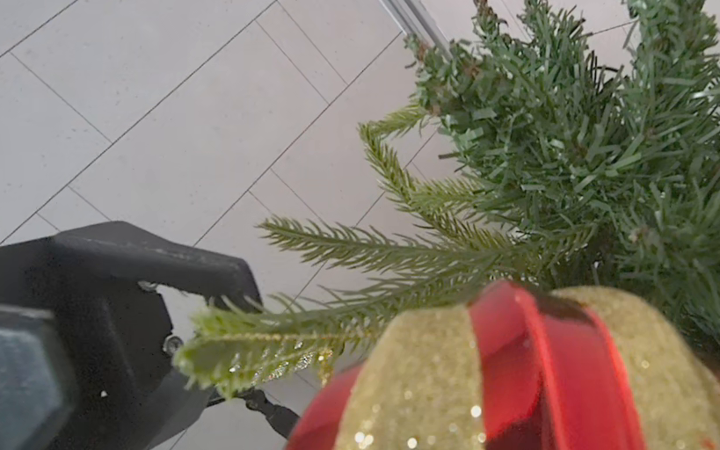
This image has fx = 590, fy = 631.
The surface at (66, 168) sits 745mm from the camera.
The camera sees the surface at (471, 100) at a depth of 158mm.
As for the surface at (330, 87) and the surface at (672, 83), the farther away is the surface at (330, 87).
Measured from the camera, the surface at (328, 37) is 827mm away.
